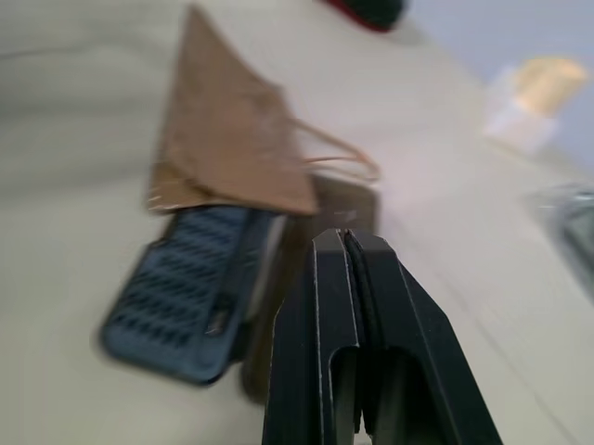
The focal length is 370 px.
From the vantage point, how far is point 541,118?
1.661 ft

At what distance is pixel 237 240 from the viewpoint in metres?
0.287

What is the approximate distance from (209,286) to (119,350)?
0.226ft

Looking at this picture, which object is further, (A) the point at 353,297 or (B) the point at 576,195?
(B) the point at 576,195

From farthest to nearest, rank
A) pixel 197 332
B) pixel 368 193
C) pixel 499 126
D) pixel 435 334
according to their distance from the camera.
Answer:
pixel 499 126
pixel 368 193
pixel 197 332
pixel 435 334

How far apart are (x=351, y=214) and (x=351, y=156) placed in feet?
0.315

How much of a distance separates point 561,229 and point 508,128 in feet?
0.603

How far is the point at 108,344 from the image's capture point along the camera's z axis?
0.214 m

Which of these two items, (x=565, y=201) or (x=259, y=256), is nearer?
(x=259, y=256)

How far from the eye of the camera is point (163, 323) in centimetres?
23.1

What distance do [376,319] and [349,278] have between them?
0.010 metres

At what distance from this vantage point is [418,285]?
6.9cm

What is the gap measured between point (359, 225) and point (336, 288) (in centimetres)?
27.6

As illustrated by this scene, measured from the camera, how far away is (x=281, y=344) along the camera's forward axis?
6.0 centimetres

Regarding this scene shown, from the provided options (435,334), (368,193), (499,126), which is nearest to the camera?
(435,334)

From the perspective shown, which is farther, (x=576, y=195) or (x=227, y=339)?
(x=576, y=195)

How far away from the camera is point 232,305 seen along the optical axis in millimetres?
255

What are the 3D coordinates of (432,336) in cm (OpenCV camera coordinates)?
(2.3, 1.9, 6.0)

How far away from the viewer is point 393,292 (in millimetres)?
66

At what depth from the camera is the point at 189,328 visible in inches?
9.22

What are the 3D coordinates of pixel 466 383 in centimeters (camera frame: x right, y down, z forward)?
(2.6, 2.5, 5.6)

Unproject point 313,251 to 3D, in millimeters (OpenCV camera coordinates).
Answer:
(4, 6, 76)

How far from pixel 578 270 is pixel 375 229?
0.230 meters
